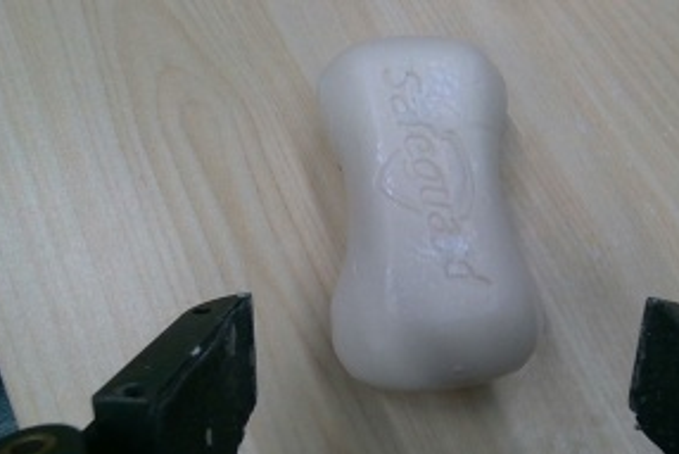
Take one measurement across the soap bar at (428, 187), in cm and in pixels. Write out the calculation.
Actual span ≈ 8.9 cm
Edge pixels: (420, 38), (439, 389)
Apparent span = √((439 - 420)² + (389 - 38)²) = 352 px
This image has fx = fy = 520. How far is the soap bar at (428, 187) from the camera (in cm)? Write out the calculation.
Distance from the camera = focal length · actual span / apparent span = 520 · 8.9 / 352 = 13.1 cm
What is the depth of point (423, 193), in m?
0.121
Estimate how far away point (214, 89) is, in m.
0.155
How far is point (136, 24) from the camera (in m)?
0.157
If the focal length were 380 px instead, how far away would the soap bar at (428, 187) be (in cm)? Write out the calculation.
Distance from the camera = focal length · actual span / apparent span = 380 · 8.9 / 352 = 9.6 cm
